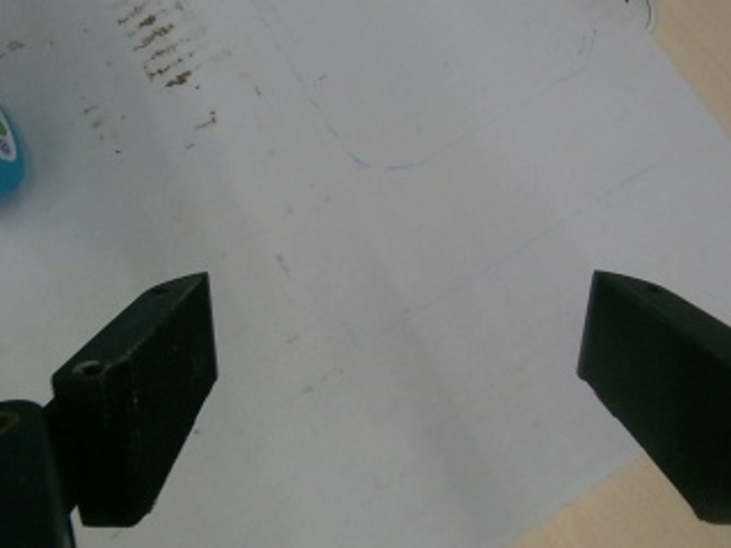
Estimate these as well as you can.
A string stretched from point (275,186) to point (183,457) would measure fifteen centimetres.
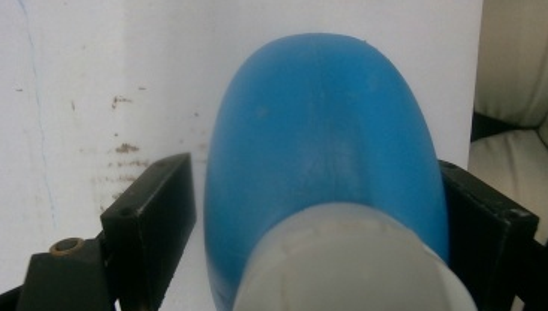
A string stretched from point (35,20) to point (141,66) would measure eight centimetres.
